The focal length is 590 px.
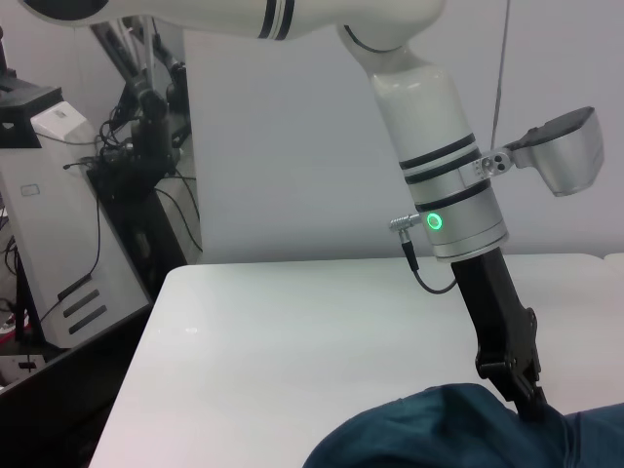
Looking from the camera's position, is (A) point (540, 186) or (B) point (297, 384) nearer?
(B) point (297, 384)

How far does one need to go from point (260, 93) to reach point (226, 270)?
234mm

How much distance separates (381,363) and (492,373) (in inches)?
5.81

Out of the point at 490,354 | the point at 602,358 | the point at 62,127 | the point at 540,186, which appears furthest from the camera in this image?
the point at 62,127

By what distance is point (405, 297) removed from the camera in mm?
705

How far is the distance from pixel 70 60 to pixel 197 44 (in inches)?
70.49

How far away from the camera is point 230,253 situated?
32.71 inches

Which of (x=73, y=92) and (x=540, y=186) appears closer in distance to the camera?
(x=540, y=186)

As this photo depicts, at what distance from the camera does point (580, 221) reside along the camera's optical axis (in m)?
0.801

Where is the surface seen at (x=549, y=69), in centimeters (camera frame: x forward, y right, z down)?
(71.0, 27.5, -19.8)

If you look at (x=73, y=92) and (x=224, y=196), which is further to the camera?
(x=73, y=92)

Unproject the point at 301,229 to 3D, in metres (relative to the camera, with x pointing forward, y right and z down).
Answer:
(0.811, -0.022, -0.008)

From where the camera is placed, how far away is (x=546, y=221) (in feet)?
2.627

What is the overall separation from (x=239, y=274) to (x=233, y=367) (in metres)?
0.203

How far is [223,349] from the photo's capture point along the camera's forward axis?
0.614m

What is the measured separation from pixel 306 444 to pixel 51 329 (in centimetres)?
152.8

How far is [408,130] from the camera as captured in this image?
1.408ft

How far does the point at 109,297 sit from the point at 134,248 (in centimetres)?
16.1

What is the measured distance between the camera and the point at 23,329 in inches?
72.03

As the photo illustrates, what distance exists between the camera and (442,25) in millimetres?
689

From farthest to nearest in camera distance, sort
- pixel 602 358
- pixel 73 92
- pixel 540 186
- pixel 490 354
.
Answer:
pixel 73 92
pixel 540 186
pixel 602 358
pixel 490 354

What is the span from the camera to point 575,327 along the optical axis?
0.639 meters

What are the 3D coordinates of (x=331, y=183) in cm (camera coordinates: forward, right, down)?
(78.0, 1.9, -6.9)
